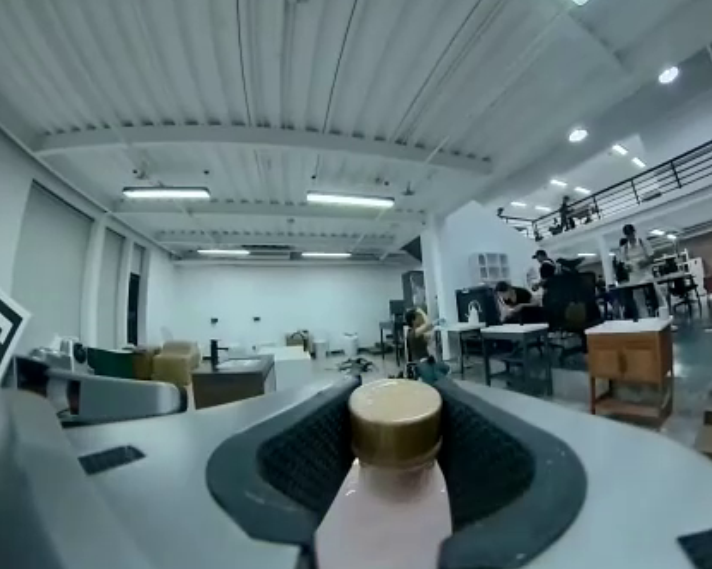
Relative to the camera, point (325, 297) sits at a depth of 6.03 meters.
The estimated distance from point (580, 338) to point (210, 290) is 6.94 meters.
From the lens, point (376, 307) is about 6.08 meters away.
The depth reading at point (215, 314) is 5.78 meters.
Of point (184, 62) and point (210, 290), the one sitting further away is point (210, 290).
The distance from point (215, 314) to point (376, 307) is 3.74 meters.
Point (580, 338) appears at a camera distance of 2.37 meters.
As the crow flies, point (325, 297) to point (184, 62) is 5.05 meters.
